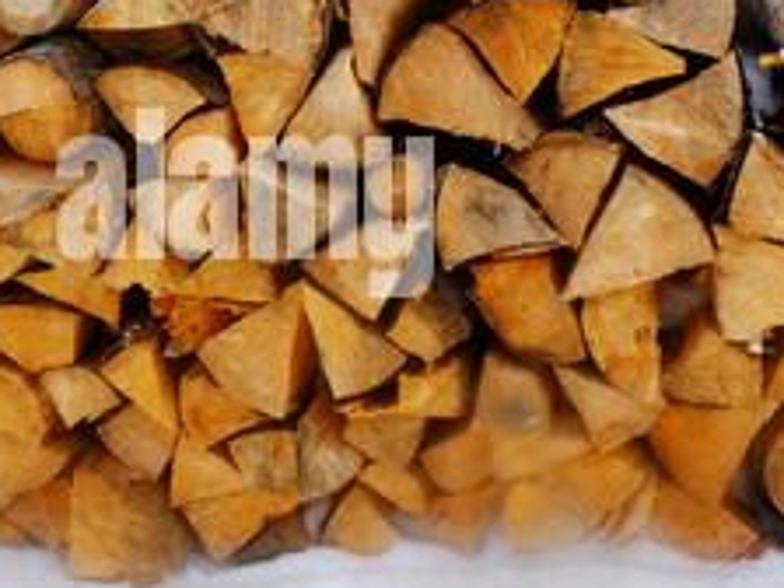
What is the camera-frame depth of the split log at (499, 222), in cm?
173.3
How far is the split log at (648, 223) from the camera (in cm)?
168.4
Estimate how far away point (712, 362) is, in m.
1.772
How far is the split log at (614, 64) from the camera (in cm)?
169.2
